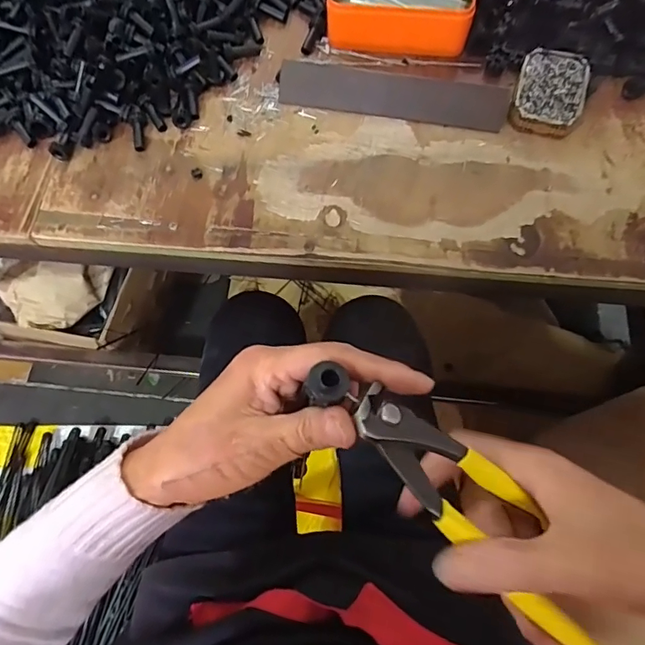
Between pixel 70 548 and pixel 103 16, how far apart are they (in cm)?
46.8

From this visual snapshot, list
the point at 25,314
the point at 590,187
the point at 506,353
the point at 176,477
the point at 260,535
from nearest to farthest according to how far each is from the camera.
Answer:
the point at 176,477 → the point at 590,187 → the point at 260,535 → the point at 25,314 → the point at 506,353

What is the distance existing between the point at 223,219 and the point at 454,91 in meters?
0.249

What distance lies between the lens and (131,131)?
466mm

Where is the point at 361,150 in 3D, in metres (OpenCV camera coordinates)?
(0.037, -0.165, 0.458)

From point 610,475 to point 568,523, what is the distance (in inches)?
18.44

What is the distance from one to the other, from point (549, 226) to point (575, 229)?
22 mm

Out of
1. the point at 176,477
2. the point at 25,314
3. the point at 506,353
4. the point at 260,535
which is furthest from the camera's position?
the point at 506,353

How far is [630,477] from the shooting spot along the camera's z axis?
0.560 m

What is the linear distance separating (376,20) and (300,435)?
442mm

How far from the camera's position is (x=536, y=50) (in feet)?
1.506

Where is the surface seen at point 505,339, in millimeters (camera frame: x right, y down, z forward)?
(396, 37, 1030)

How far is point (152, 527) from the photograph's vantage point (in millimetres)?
267

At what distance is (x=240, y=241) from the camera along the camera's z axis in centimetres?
43.0

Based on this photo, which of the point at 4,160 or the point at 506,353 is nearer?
the point at 4,160

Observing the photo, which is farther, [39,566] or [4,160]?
[4,160]

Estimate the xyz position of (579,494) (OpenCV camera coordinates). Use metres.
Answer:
(0.116, 0.078, 0.215)

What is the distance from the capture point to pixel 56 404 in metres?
1.162

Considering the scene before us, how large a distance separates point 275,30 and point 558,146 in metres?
0.316

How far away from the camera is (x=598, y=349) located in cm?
98.9

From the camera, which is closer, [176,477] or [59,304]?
[176,477]

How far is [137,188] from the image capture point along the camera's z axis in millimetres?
450

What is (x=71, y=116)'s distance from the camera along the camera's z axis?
1.499 feet
